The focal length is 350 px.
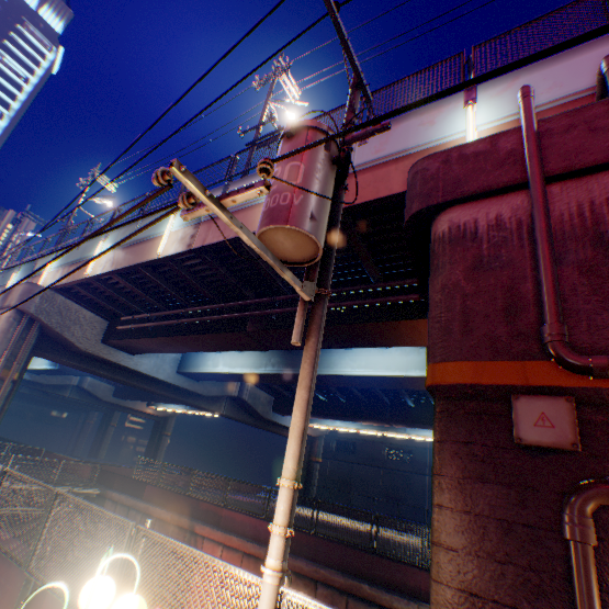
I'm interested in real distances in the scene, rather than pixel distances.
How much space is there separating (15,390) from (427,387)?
19.7 m

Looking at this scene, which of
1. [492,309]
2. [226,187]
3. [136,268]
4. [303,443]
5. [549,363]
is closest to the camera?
[303,443]

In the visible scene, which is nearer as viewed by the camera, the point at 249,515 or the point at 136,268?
the point at 136,268

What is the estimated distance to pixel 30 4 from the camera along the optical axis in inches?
2125

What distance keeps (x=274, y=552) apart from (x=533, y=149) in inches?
258

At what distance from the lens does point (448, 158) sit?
6.72 metres

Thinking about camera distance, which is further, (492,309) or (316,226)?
(492,309)

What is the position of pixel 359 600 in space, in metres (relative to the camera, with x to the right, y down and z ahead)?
(1.85, 10.19, 11.77)

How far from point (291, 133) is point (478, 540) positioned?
5.25m

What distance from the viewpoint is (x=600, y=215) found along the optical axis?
5.02m

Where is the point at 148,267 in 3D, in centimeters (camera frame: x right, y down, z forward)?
(-627, -147, 1381)

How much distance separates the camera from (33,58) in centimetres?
5352

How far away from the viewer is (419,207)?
21.5ft

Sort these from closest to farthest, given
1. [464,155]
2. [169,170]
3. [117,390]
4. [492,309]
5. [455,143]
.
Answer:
[169,170]
[492,309]
[464,155]
[455,143]
[117,390]

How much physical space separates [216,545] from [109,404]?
3765 centimetres

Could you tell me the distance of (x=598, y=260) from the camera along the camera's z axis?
4.76 m

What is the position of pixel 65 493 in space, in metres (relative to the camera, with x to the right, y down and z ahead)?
(-3.93, 3.10, 5.44)

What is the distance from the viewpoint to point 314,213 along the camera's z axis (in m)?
3.92

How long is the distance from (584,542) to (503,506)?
78 centimetres

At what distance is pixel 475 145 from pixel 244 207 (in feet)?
22.0

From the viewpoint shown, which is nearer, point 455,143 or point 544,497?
point 544,497

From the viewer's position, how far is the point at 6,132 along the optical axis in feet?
162

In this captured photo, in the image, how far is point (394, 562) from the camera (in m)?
12.0
